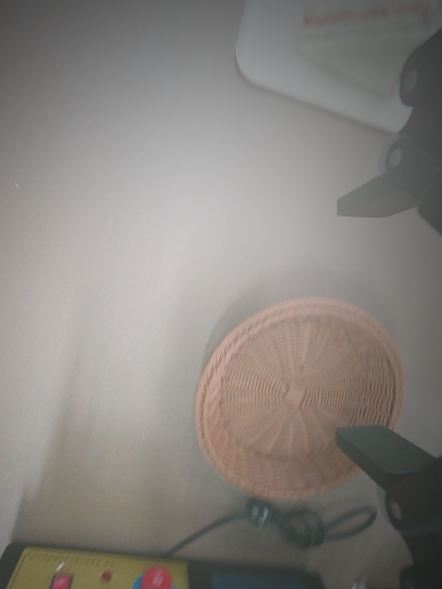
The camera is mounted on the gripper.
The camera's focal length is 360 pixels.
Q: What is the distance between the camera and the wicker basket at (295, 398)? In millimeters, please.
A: Approx. 515 millimetres
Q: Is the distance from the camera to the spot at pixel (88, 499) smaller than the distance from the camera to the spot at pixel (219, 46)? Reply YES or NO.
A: NO
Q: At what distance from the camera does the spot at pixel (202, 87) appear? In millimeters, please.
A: Approx. 432 millimetres
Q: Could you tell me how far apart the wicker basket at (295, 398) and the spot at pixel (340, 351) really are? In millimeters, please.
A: Approx. 95 millimetres
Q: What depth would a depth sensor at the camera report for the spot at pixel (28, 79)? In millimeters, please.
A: Approx. 401 millimetres
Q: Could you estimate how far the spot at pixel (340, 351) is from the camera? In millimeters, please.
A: Approx. 514 millimetres
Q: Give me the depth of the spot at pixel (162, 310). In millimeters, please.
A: Approx. 475 millimetres
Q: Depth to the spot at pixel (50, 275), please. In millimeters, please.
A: Approx. 444 millimetres
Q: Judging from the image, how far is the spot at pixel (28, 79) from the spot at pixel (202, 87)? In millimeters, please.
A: Approx. 197 millimetres
